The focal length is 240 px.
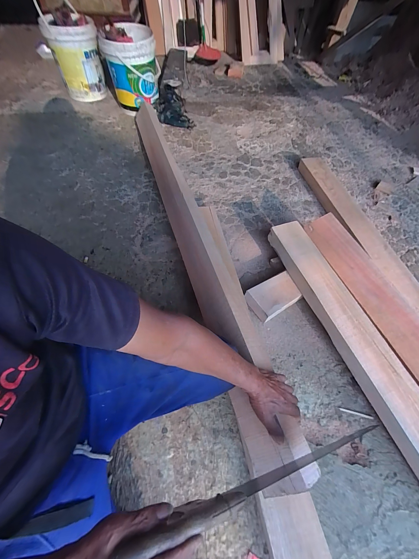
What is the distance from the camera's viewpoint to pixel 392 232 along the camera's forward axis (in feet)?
3.72

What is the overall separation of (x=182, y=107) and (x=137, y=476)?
6.069 ft

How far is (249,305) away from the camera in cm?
84.6

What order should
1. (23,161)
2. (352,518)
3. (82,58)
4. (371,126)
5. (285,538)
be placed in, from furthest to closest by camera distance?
1. (371,126)
2. (82,58)
3. (23,161)
4. (352,518)
5. (285,538)

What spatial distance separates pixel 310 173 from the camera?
1.26m

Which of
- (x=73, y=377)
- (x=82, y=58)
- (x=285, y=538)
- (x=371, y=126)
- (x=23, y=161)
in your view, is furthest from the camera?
(x=371, y=126)

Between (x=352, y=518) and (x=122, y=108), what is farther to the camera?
(x=122, y=108)

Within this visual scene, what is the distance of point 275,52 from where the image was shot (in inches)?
80.37

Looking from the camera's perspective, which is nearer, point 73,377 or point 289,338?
point 73,377

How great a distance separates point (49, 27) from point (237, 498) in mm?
2094

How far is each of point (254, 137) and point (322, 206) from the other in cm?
68.6

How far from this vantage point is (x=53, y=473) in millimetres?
361

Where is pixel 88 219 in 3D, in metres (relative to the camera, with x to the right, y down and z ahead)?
(-0.541, -0.269, 1.049)

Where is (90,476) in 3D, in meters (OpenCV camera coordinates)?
(-0.212, 0.351, 0.419)

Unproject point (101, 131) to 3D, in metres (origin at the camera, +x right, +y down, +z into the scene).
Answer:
(-0.651, -0.892, 1.420)

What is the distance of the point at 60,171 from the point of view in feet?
4.00

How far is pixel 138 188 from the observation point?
1180mm

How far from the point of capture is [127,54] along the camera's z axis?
1.23m

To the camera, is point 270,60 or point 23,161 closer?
point 23,161

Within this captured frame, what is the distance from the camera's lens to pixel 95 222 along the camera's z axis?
1.05m

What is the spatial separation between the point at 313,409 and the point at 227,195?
38.73 inches

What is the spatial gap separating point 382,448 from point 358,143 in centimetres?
168.7

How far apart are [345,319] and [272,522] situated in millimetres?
551
